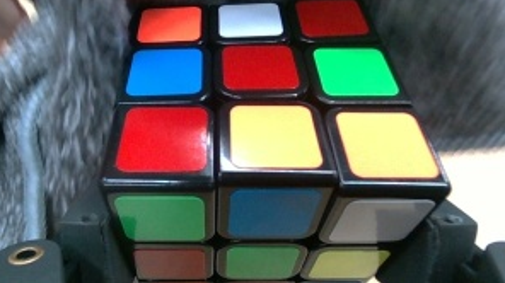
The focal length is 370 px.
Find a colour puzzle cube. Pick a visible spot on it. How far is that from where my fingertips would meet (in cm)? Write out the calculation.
Where the fingertips would meet: pixel (248, 181), depth ≈ 11.2 cm
Colour puzzle cube: pixel (273, 174), depth ≈ 6.7 cm
Forward = object depth − fingertip depth = 6.7 − 11.2 = -4.5 cm
Right of the fingertips ≈ 0.1 cm
Down from the fingertips ≈ -0.4 cm
Distance = √(forward² + right² + down²) = √((-4.5)² + 0.1² + (-0.4)²) = 4.5 cm
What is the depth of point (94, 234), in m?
0.070
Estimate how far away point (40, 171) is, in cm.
12.9
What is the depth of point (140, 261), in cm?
8.6
